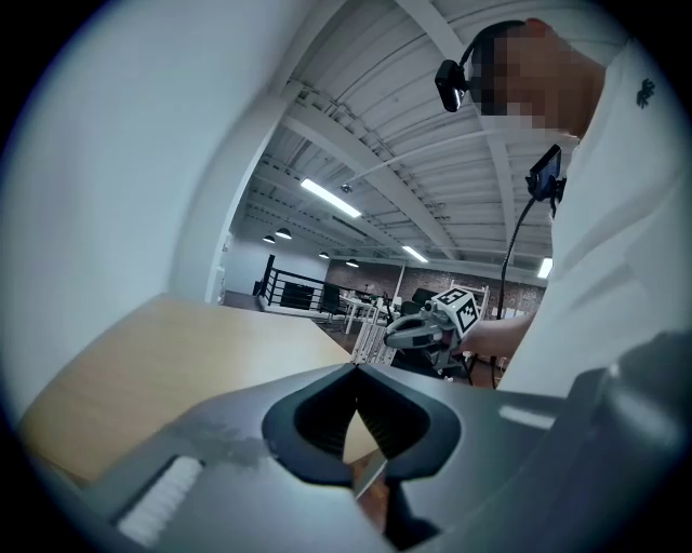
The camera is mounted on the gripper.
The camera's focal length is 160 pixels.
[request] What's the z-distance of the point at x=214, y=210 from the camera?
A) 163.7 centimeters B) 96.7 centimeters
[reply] B)
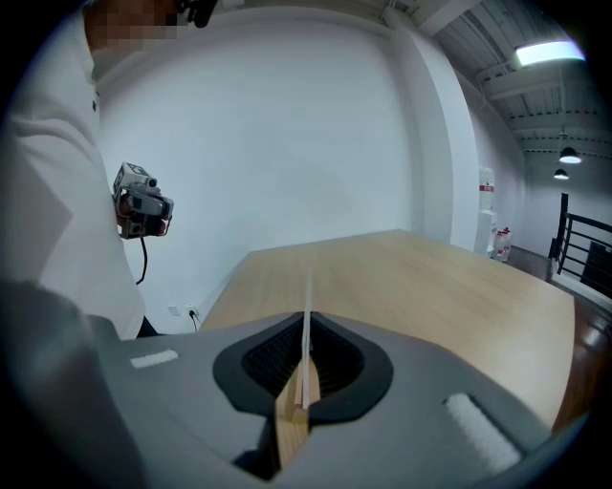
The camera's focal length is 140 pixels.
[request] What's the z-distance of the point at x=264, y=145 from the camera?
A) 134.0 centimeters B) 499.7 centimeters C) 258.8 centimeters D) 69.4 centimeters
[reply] D)
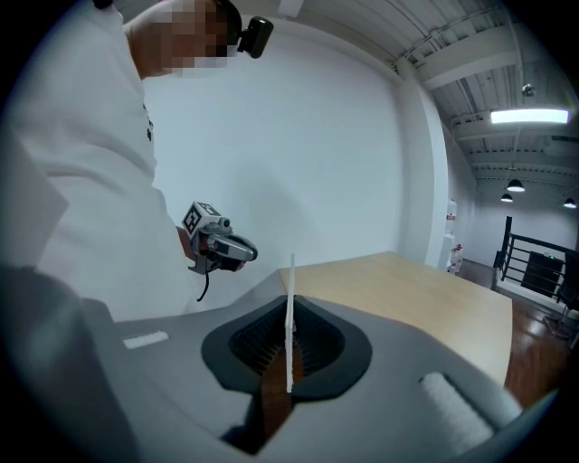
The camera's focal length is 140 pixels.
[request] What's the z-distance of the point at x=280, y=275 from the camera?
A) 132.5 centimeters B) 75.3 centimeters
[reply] B)
